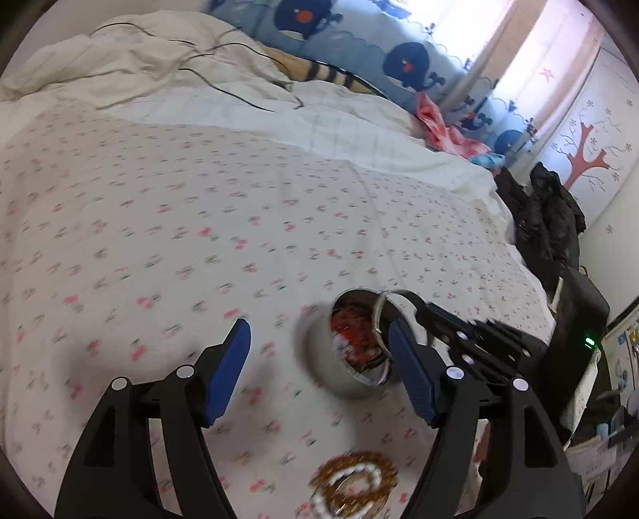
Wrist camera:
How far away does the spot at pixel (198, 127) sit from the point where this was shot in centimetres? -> 34.5 cm
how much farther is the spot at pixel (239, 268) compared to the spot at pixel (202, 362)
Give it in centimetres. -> 15.1 cm
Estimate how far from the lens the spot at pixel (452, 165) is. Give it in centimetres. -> 69.1 cm
